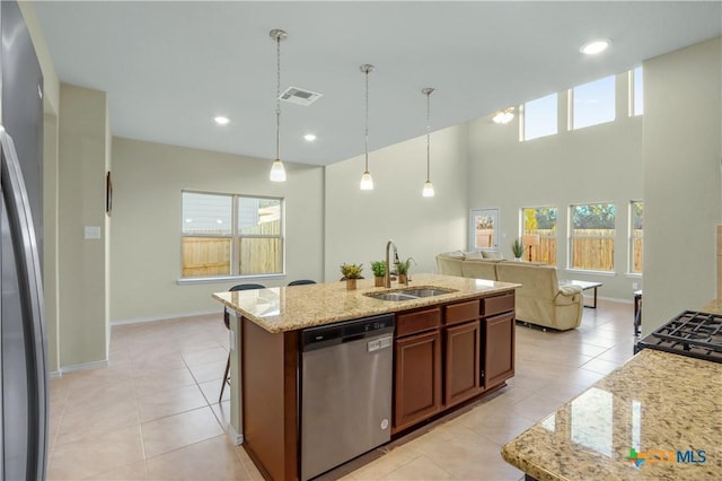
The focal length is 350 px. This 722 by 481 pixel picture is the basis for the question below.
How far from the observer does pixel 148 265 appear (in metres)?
5.19

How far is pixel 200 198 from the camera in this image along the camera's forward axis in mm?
5695

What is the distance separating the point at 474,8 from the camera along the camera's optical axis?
2.15m

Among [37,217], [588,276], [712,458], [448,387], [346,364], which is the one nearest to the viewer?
[712,458]

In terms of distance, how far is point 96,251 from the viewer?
3.38 metres

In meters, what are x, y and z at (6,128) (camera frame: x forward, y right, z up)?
(0.69, -0.70, 0.22)

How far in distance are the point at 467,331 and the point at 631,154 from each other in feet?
21.3

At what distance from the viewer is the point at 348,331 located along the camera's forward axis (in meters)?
1.88

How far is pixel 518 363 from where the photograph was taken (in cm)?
359

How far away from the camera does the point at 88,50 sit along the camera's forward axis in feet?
8.62

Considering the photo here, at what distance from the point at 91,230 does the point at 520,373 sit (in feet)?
14.2

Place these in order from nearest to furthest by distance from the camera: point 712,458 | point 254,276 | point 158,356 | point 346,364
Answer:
point 712,458
point 346,364
point 158,356
point 254,276

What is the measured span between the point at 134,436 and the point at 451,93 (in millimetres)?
3813

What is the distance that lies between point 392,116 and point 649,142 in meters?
2.45

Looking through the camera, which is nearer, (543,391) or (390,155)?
(543,391)

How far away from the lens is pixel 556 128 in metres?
7.88

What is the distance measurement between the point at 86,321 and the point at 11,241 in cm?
346

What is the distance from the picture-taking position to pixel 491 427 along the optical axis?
2.41 m

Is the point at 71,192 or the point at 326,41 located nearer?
the point at 326,41

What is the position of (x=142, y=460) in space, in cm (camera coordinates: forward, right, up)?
(207, -130, -131)

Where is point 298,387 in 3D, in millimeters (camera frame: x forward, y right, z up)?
(1738, -313, -736)

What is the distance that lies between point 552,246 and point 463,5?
7.14m
